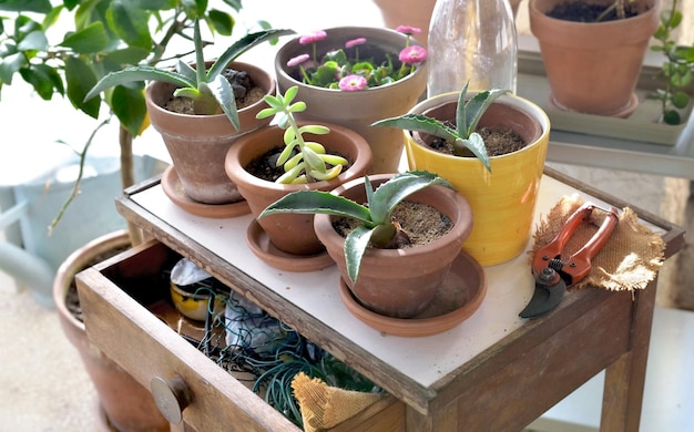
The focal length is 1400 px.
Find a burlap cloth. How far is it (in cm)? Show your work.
Location: (615, 255)
Opposite edges: (542, 220), (657, 269)
Size in the image = sqrt((657 - 542)^2 + (269 - 220)^2) = 125 px
True size ≈ 13.0 cm
Depth = focal length * true size / size in the image = 1400 * 13.0 / 125 = 145.6 cm
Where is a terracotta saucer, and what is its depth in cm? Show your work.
Location: (439, 309)
Opposite edges: (361, 320), (486, 287)
Size in the image = sqrt((486 - 361)^2 + (320 - 287)^2) = 129 px
True size ≈ 13.0 cm
Depth = focal length * true size / size in the image = 1400 * 13.0 / 129 = 141.1 cm
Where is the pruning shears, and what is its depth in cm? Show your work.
Location: (570, 266)
Opposite edges: (524, 317), (611, 207)
Size in the image = sqrt((611 - 524)^2 + (317 - 207)^2) = 140 px
True size ≈ 14.3 cm
Depth = focal length * true size / size in the image = 1400 * 14.3 / 140 = 143.0 cm
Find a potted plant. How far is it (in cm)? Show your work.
Location: (387, 236)
Opposite edges: (269, 205), (458, 254)
Size in the image = sqrt((458 - 269)^2 + (254 - 205)^2) = 195 px
True size ≈ 18.7 cm
Depth = focal length * true size / size in the image = 1400 * 18.7 / 195 = 134.3 cm
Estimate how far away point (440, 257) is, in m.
1.328
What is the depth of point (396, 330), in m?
1.373
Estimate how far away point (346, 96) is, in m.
1.514
